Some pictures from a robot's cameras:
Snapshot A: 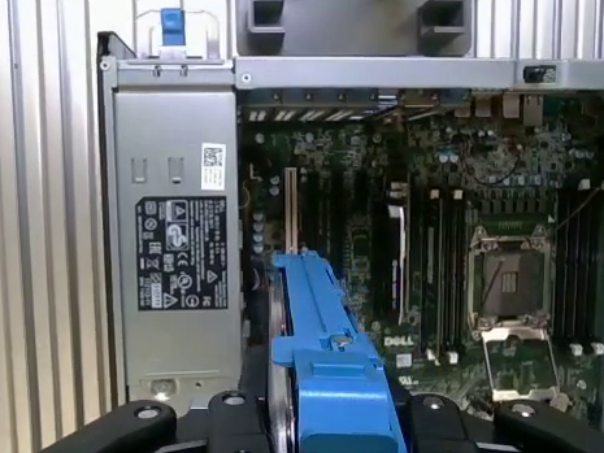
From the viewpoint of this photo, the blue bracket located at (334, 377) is 11.3 centimetres away.
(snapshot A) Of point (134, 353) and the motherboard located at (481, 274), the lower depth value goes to point (134, 353).
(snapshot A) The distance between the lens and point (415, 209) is 44.1 centimetres.
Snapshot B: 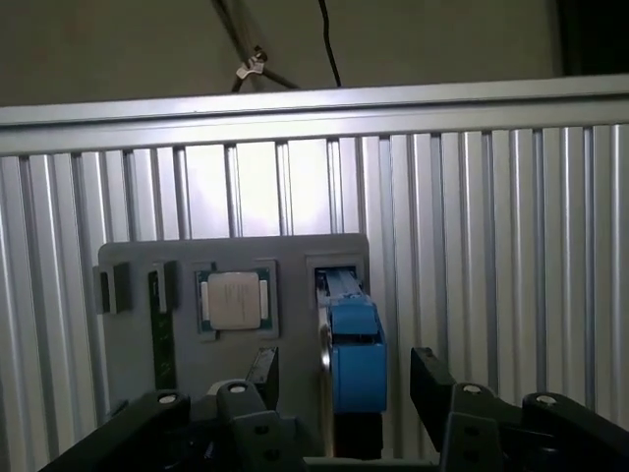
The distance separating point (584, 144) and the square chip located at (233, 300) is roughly 29.1 centimetres.
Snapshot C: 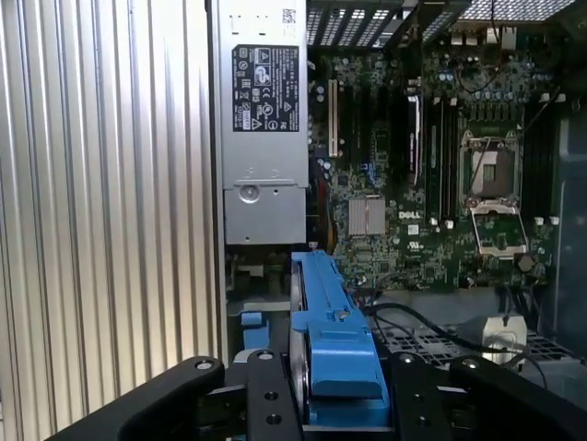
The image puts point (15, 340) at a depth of 43.0 centimetres.
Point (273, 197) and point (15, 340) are 38.6 centimetres apart.
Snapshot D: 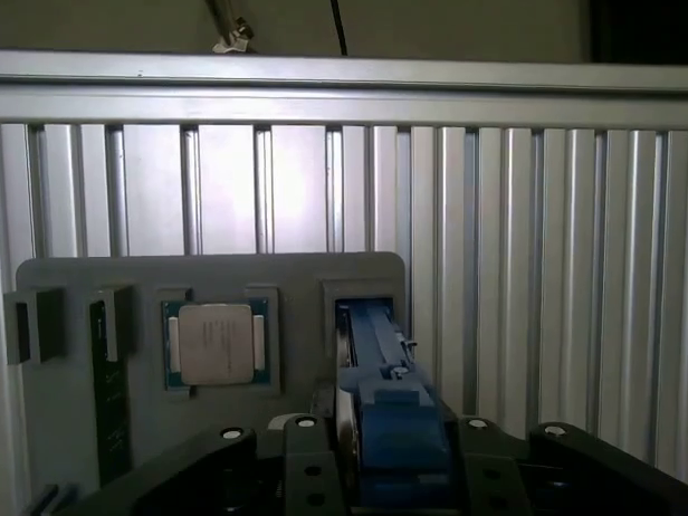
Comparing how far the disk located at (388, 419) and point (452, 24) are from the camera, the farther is point (452, 24).
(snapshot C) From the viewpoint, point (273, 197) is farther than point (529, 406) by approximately 19.3 centimetres.
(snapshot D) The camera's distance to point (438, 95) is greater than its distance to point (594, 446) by 15.2 centimetres.
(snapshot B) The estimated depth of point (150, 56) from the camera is 98.1 centimetres.
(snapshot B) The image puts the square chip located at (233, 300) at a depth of 27.5 centimetres.
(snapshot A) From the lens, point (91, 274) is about 43.7 centimetres away.
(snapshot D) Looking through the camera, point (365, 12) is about 91.8 centimetres away.
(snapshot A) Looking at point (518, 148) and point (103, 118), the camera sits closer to point (103, 118).
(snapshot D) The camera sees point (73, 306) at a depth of 22.6 centimetres.
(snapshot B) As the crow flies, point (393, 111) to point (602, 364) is 25.9 centimetres.
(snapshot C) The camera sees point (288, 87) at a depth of 27.5 centimetres.
